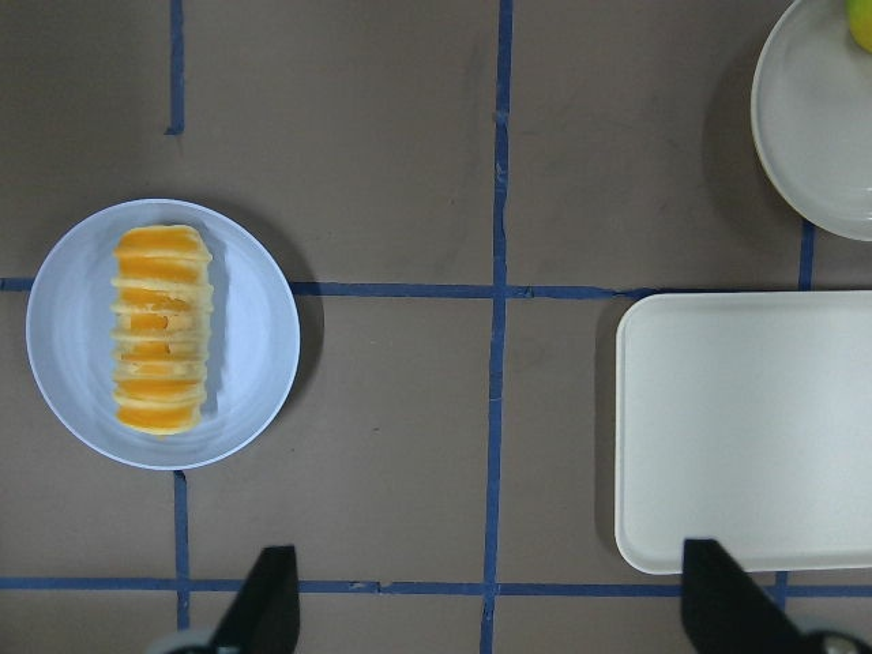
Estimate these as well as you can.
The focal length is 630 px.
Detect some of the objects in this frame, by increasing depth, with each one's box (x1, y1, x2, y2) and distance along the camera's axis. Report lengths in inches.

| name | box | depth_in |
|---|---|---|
| yellow bread | [110, 225, 213, 436] | 17.5 |
| white round plate | [751, 0, 872, 240] | 18.6 |
| white round plate | [26, 199, 300, 470] | 19.3 |
| white rectangular tray | [616, 292, 872, 574] | 19.6 |

